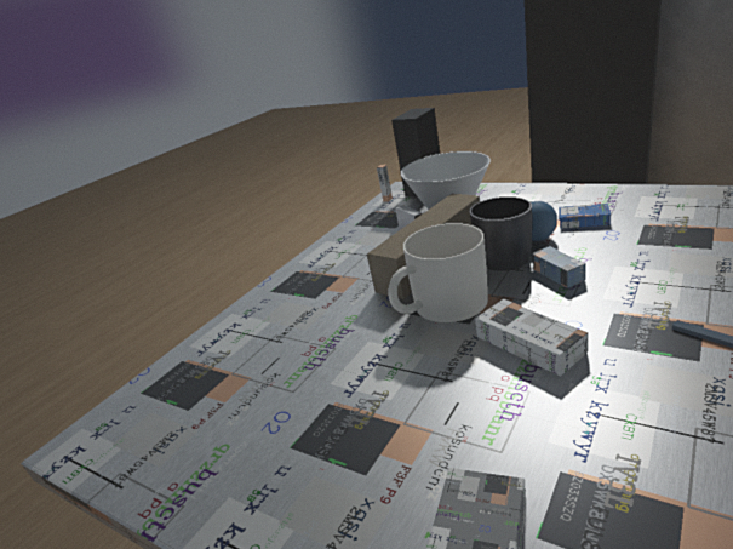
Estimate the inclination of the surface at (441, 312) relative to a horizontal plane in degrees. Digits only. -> 87
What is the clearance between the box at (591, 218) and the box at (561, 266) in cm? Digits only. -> 10.4
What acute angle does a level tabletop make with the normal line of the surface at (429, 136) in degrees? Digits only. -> 0
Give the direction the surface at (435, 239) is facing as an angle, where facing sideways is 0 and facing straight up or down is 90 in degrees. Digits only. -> 0
